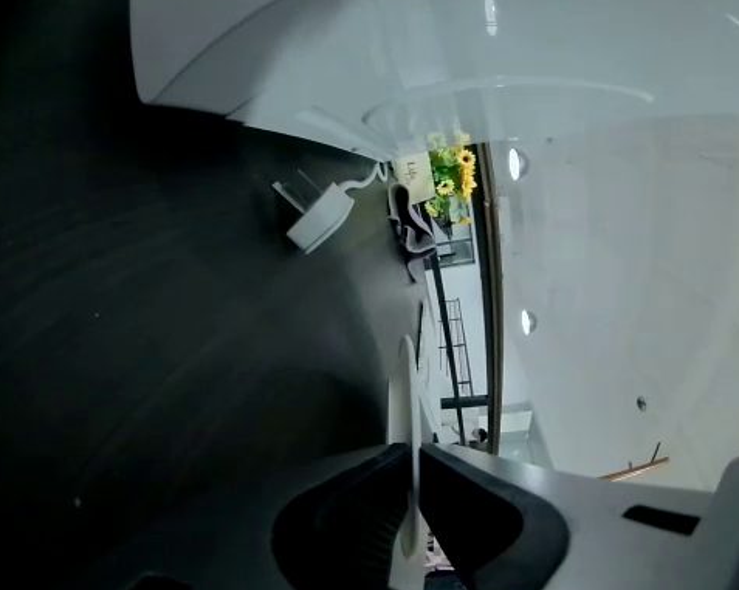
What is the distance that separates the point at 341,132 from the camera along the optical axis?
0.133 m

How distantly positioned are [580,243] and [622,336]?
1.736m

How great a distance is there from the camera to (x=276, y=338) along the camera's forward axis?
0.105 m

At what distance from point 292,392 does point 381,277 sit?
0.639 feet

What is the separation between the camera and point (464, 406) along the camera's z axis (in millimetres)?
1083

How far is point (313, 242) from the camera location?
120mm

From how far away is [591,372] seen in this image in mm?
2976

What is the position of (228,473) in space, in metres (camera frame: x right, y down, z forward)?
(-0.051, 0.058, 0.062)

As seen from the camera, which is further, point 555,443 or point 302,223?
point 555,443

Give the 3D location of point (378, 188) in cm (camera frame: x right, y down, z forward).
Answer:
(1.1, -15.7, 33.8)

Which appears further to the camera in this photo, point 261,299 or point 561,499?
point 261,299

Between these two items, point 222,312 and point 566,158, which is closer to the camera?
point 222,312

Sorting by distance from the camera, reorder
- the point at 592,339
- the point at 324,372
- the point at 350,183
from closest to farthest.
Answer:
1. the point at 324,372
2. the point at 350,183
3. the point at 592,339

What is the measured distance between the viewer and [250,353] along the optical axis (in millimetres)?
89

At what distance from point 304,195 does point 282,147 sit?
3.8 cm

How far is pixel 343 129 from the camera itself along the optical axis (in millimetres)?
129

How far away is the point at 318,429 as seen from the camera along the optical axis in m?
0.115

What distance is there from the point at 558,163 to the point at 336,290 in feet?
16.700

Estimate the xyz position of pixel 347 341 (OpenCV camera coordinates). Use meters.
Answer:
(-0.017, 0.034, 0.172)

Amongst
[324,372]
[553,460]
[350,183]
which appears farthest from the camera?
[553,460]

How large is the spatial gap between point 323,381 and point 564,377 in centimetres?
520.1

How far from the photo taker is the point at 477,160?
2.121 ft
